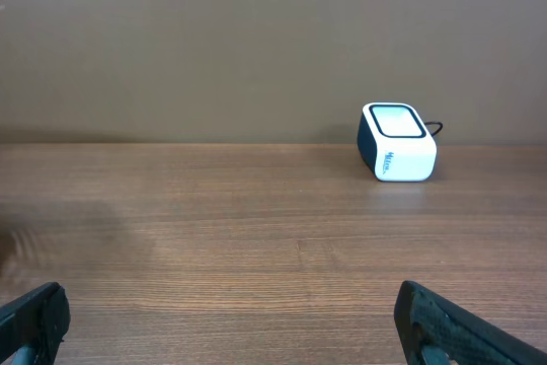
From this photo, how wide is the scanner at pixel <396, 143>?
0.117m
